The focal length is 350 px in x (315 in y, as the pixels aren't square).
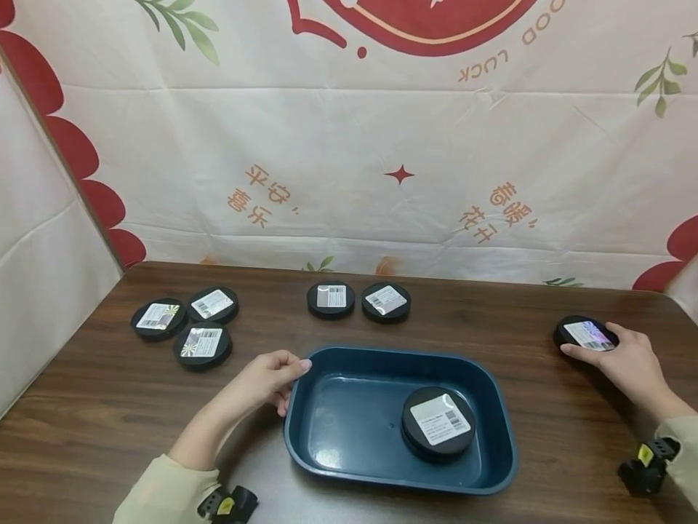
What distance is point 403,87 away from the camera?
0.438 m

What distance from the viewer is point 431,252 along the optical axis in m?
0.615

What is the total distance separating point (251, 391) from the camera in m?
0.366

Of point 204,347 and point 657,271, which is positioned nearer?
point 204,347

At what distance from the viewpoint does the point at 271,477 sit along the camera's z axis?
386 millimetres

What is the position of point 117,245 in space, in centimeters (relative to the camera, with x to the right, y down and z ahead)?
(-43.2, -3.4, 62.8)

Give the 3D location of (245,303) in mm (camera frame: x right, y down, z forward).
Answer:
(-179, 79, 591)

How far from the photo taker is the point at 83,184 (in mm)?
541

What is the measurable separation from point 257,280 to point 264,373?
10.98 inches

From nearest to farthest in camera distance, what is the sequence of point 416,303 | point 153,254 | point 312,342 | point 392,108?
point 392,108 → point 312,342 → point 416,303 → point 153,254

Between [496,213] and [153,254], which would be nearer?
[496,213]

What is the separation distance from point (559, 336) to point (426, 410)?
262mm

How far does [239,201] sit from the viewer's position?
55.6 centimetres

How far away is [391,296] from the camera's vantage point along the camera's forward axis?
1.903ft

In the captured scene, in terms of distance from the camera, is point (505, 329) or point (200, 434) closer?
point (200, 434)

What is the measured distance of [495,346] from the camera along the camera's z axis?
0.537m

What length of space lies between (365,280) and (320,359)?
180 millimetres

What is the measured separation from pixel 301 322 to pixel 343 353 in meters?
0.090

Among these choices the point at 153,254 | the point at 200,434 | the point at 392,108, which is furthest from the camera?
the point at 153,254

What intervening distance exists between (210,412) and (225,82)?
0.429 m

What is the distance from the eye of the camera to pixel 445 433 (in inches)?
15.30

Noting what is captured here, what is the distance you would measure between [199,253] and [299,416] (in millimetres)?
392

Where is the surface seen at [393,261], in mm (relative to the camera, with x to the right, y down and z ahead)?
(80, -1, 635)
